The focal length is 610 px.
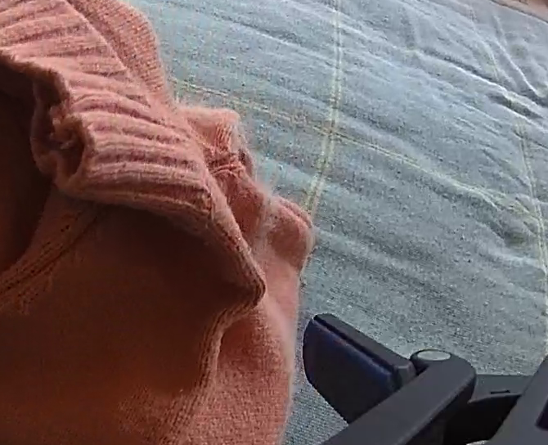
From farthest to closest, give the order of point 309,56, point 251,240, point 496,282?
point 309,56 > point 496,282 > point 251,240

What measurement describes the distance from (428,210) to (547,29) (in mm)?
415

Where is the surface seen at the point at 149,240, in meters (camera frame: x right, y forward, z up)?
(-0.035, 0.172, -0.005)

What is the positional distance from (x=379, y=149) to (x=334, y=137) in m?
0.03

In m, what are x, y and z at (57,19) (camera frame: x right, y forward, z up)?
(-0.058, 0.153, 0.056)

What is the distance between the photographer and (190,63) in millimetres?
376

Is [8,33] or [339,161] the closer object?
[8,33]

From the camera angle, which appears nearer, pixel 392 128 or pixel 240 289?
pixel 240 289

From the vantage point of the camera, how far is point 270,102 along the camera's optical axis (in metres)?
0.37

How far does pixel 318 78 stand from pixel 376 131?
2.16 inches

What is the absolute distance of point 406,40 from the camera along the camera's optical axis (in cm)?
49.4

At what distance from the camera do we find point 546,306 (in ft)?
1.10

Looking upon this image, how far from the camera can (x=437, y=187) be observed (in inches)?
14.53

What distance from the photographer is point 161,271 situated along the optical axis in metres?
0.18

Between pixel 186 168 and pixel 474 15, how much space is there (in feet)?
1.72

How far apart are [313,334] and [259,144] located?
0.724ft

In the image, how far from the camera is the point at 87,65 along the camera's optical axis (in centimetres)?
15.2

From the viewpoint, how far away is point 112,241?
6.65 inches

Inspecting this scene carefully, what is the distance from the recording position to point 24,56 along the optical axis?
13.3cm

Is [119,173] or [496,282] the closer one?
[119,173]

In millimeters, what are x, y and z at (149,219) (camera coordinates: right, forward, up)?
(-35, 169, 1)

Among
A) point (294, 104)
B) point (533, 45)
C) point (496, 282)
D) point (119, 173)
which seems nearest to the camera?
point (119, 173)

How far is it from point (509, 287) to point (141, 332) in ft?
0.78
